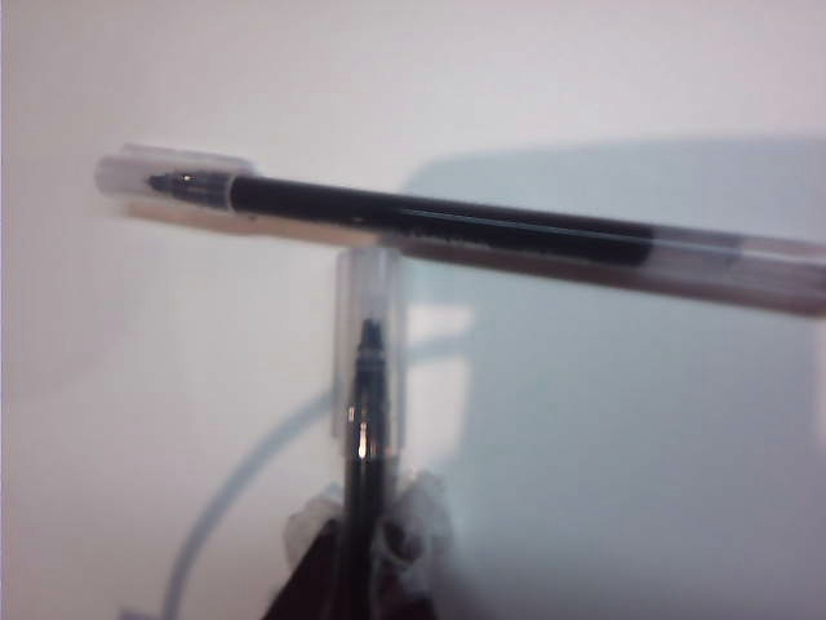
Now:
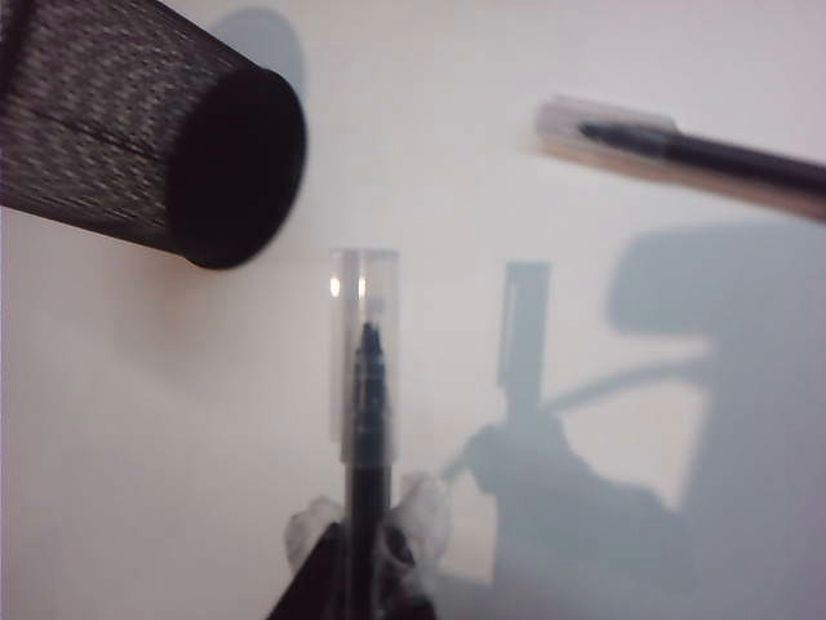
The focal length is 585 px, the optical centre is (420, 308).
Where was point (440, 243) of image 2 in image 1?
out of view
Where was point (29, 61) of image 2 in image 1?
out of view
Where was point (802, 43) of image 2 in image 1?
out of view
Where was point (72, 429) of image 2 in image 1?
out of view
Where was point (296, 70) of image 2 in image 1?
out of view
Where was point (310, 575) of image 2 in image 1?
on the gripper
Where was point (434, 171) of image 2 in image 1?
out of view
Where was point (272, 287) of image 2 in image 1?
out of view
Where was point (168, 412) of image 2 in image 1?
out of view
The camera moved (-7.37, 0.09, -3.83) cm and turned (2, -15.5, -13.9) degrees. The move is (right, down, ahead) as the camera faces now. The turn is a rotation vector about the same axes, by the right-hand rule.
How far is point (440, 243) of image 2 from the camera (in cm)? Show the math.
In image 1: out of view, so can't triangulate
Depth ~ 18.8 cm
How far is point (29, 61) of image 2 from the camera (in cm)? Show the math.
In image 1: out of view, so can't triangulate
Depth ~ 15.0 cm
